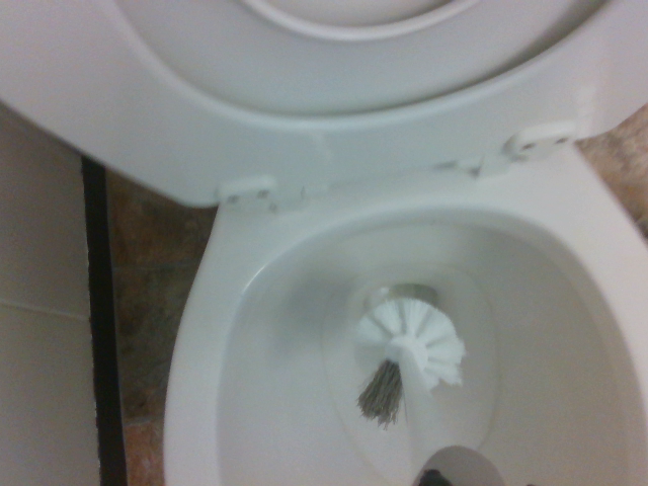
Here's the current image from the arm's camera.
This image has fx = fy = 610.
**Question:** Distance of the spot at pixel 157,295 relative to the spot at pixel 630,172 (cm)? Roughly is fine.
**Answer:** Approx. 59 centimeters

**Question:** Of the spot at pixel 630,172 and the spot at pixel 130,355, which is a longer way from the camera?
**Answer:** The spot at pixel 130,355

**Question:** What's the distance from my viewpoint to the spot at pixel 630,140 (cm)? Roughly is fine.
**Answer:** Approx. 69 centimeters

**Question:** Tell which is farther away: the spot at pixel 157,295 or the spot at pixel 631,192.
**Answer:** The spot at pixel 157,295

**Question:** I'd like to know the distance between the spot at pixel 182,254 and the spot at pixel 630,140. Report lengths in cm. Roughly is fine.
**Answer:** Approx. 56 centimeters

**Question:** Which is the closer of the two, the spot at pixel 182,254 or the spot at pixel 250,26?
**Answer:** The spot at pixel 250,26

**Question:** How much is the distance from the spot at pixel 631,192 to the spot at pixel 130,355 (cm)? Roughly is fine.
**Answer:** Approx. 63 centimeters

